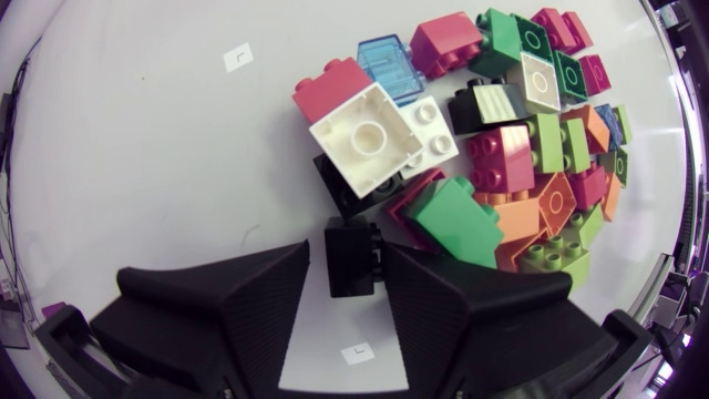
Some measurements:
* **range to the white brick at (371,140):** 9.1 cm
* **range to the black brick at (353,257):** 9.5 cm
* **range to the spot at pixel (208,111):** 13.1 cm
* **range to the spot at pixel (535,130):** 10.2 cm
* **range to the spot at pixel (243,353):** 4.2 cm
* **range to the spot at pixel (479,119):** 10.2 cm
